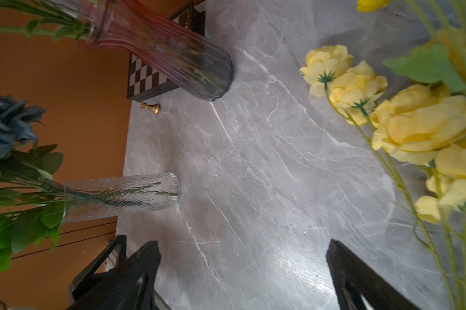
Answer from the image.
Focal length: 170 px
In this frame rotated by 180 degrees, is the vase at pixel <109, 197> to the right or left of the yellow carnation at pixel <327, 59>?
right
If this photo were printed on thin paper and viewed through the back against a light, would the yellow carnation at pixel <327, 59> appear to the right or left of the vase at pixel <109, 197>?
left
Making a collage where they overlap and the real depth order is kept, which of the vase at pixel <109, 197> or the yellow carnation at pixel <327, 59> goes in front?
the yellow carnation
Would the vase at pixel <109, 197> lead if the yellow carnation at pixel <327, 59> and the vase at pixel <109, 197> got reeled in toward the camera together?
no
